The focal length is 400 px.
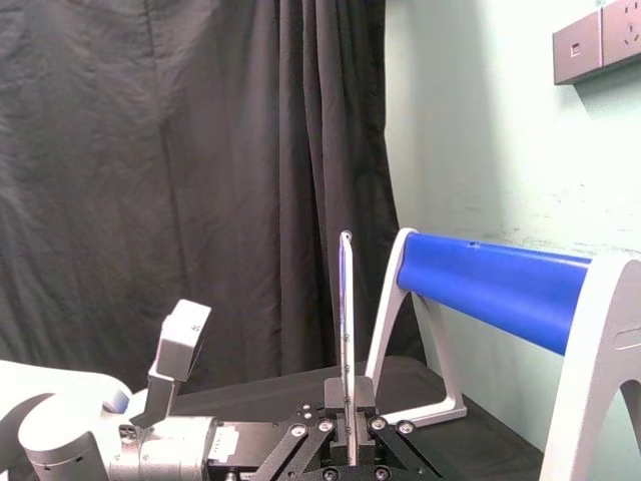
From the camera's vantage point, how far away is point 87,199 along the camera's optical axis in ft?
3.98

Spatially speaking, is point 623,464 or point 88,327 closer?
point 623,464

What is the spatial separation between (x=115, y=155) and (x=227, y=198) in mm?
374

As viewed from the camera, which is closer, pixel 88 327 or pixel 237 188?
pixel 237 188

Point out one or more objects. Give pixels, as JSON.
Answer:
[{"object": "thermometer", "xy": [346, 312]}]

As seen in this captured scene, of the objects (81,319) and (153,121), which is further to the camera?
(81,319)

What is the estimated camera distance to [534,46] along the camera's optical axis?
742 millimetres

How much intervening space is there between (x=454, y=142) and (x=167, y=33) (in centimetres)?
87.7

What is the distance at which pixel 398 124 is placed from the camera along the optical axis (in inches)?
51.10

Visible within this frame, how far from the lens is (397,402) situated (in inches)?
24.12

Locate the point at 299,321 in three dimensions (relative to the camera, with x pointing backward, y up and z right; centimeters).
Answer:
(-105.0, -19.7, -6.5)

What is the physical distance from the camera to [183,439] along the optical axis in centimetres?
32.5

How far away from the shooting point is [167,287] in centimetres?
121.8

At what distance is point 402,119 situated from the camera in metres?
1.27

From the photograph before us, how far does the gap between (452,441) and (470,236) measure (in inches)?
23.80

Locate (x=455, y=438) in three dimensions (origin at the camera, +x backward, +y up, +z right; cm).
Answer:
(-51.1, -25.0, 17.1)

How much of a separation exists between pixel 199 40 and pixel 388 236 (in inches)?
30.90

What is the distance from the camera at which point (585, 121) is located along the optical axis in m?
0.66
